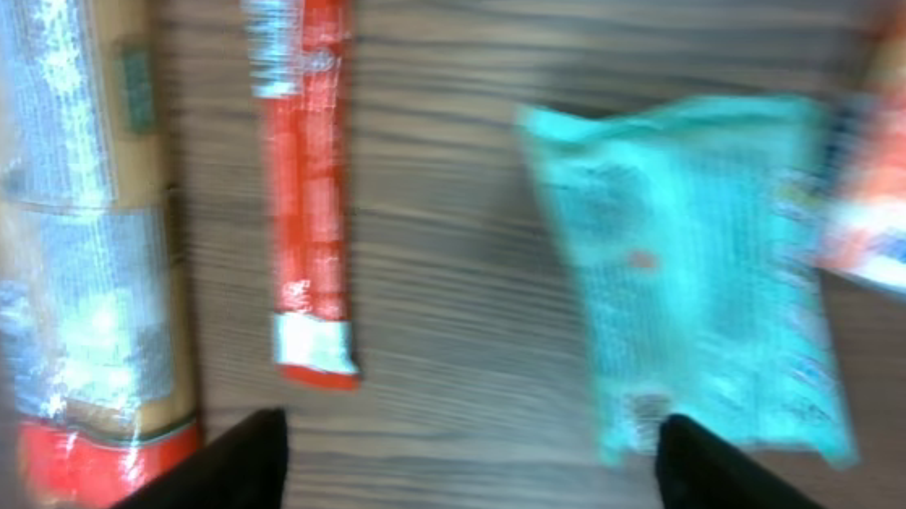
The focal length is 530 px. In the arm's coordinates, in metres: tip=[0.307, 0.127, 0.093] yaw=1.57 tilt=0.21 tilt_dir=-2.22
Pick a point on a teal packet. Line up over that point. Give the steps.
Teal packet: pixel (678, 183)
Going straight down, the gripper lands at: (524, 261)
Error right in the image: about 0.047 m
Error up in the image: about 0.032 m
Image right, in the arm's axes = (cos(yaw), sin(yaw)) = (cos(1.57), sin(1.57)) = (0.001, 1.000)
Image up, in the arm's axes = (-sin(yaw), cos(yaw)) = (-1.000, 0.001)
Move = error right * image right + error up * image up = 0.047 * (0.001, 1.000) + 0.032 * (-1.000, 0.001) = (-0.032, 0.047) m
Goal = tip + move = (0.307, 0.127) + (-0.032, 0.047) = (0.275, 0.174) m
Length of the move = sqrt((-0.032)^2 + 0.047^2) = 0.057 m
Lined up before the move (within 0.02 m)? 0.057 >= 0.02, so no
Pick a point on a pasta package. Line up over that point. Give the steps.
Pasta package: pixel (68, 193)
Going straight down, the gripper lands at: (524, 261)
Error right in the image: about -0.159 m
Error up in the image: about 0.023 m
Image right, in the arm's axes = (cos(yaw), sin(yaw)) = (cos(1.57), sin(1.57)) = (0.001, 1.000)
Image up, in the arm's axes = (-sin(yaw), cos(yaw)) = (-1.000, 0.001)
Move = error right * image right + error up * image up = -0.159 * (0.001, 1.000) + 0.023 * (-1.000, 0.001) = (-0.023, -0.159) m
Goal = tip + move = (0.307, 0.127) + (-0.023, -0.159) = (0.284, -0.032) m
Length of the move = sqrt((-0.023)^2 + (-0.159)^2) = 0.161 m
Lined up before the move (within 0.02 m)? 0.161 >= 0.02, so no
